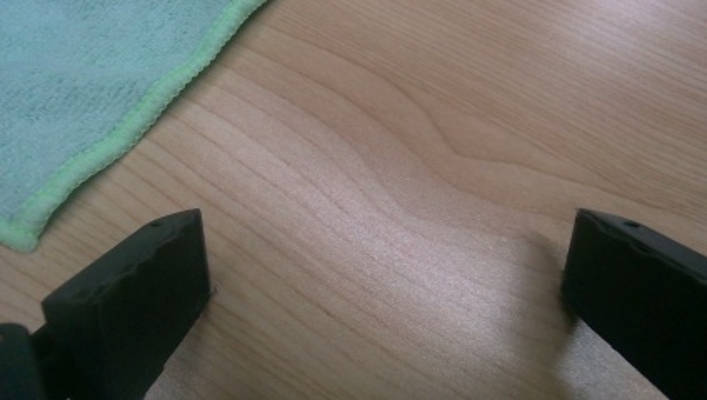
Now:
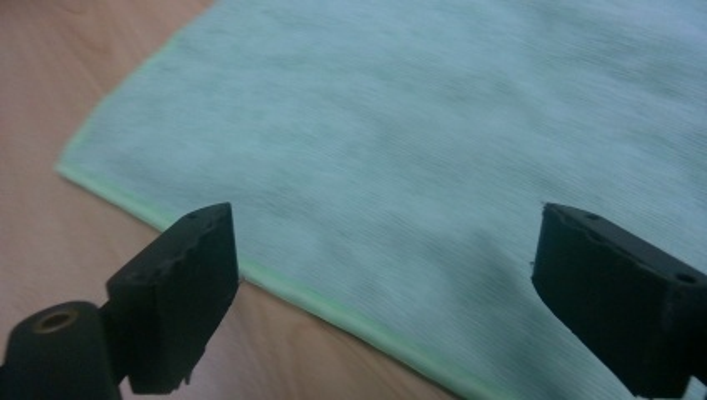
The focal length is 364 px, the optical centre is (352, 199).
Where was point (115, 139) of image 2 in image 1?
out of view
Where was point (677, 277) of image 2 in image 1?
on the gripper
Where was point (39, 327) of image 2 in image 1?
on the gripper
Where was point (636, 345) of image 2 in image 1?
on the gripper
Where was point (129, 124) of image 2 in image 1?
out of view
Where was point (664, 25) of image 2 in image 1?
out of view
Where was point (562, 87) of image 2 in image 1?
out of view
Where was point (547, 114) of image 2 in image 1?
out of view
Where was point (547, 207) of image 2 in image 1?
on the gripper
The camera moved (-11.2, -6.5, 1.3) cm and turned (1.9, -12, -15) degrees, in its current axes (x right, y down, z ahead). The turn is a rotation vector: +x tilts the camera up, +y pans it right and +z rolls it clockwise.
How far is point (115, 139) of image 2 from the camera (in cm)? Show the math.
Match in image 1: out of view, so can't triangulate
Depth by eye ≈ 15.9 cm
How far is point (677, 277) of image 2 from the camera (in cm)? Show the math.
Match in image 1: it moves with the camera, so can't triangulate
Depth by eye ≈ 6.0 cm
